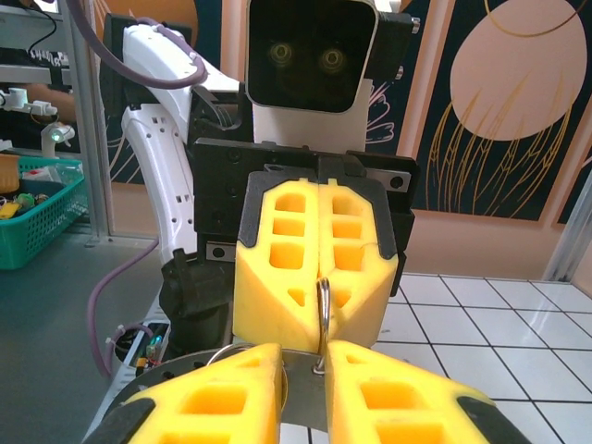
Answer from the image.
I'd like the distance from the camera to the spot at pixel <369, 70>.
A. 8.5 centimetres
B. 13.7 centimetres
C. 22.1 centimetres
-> B
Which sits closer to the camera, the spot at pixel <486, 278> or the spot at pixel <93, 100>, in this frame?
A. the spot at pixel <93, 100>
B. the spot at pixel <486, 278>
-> A
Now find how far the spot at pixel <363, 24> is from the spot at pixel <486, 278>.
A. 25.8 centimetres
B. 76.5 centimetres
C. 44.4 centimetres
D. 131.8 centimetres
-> B
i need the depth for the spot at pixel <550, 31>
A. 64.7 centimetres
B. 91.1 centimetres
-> A
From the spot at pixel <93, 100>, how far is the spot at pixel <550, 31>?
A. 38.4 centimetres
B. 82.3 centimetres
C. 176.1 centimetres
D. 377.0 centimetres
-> B
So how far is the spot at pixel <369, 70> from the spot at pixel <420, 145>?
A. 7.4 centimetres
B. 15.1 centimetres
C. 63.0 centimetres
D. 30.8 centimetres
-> C
